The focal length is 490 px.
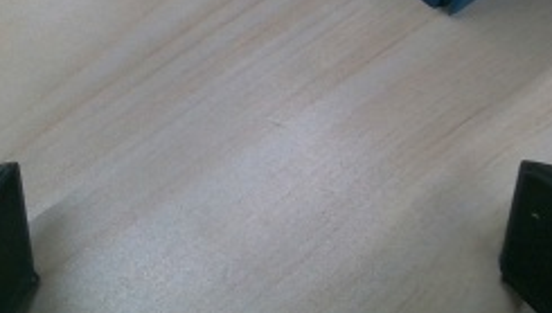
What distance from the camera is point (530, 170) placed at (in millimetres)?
85

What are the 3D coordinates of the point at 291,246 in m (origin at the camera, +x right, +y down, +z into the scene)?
(0.003, 0.019, 0.102)

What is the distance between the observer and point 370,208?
0.11 m

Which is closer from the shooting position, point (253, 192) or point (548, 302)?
point (548, 302)

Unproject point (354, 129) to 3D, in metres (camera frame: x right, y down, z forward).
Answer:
(0.018, -0.006, 0.116)

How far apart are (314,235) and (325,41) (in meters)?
0.05

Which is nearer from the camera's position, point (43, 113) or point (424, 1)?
point (43, 113)

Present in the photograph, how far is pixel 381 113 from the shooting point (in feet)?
0.39

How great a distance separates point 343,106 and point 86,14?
0.07 metres

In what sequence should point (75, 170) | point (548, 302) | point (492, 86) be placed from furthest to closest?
point (492, 86) → point (75, 170) → point (548, 302)

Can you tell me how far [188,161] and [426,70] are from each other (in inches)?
2.46

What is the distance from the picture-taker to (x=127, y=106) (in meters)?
0.11

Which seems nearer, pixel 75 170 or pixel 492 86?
pixel 75 170

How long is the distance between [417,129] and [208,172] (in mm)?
49

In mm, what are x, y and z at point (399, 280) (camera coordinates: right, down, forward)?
(24, 25, 102)

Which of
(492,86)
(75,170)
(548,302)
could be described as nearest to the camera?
(548,302)

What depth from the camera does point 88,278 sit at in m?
0.10

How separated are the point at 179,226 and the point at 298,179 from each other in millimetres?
28

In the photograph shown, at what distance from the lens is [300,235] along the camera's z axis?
10.4cm

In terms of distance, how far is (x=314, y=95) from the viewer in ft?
0.39

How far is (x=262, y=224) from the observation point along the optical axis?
0.341 ft

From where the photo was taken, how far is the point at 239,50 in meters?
0.12

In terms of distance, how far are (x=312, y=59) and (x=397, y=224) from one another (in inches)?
1.76
